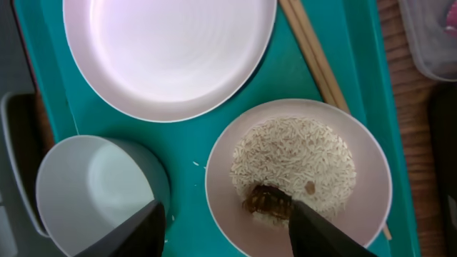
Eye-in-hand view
fingers -> the chopstick at (300, 24): lateral, vertical, depth (centimeters)? Use signs: + is right and up and forward.
[5.7, 6.9, 12.4]
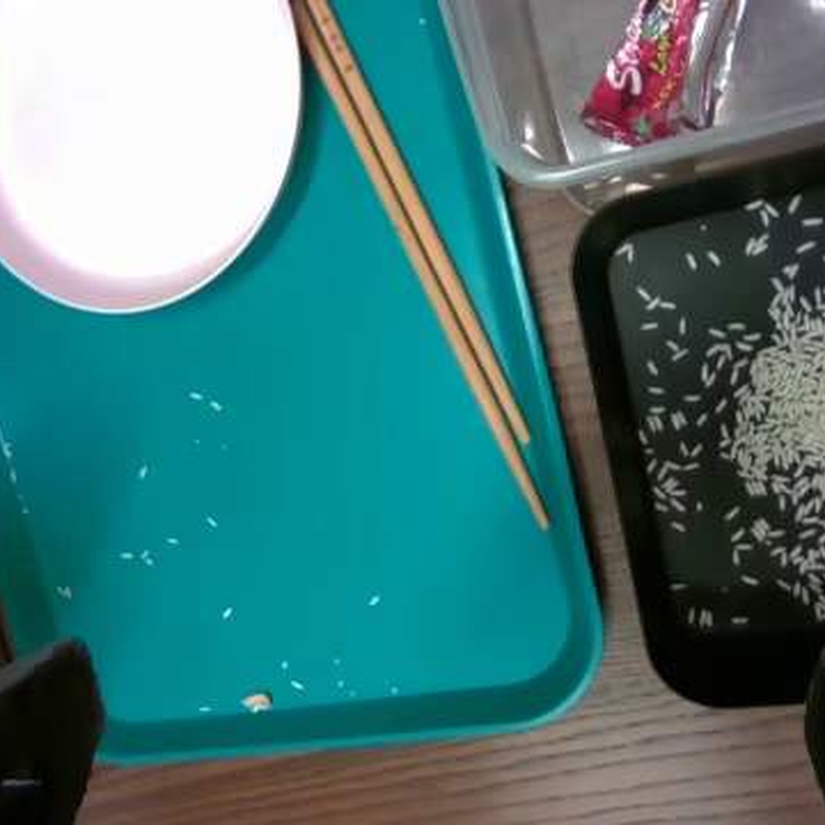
fingers -> the red wrapper at (663, 83): lateral, vertical, depth (centimeters)? Positive means right and up and forward.
[7.4, 6.7, 21.3]
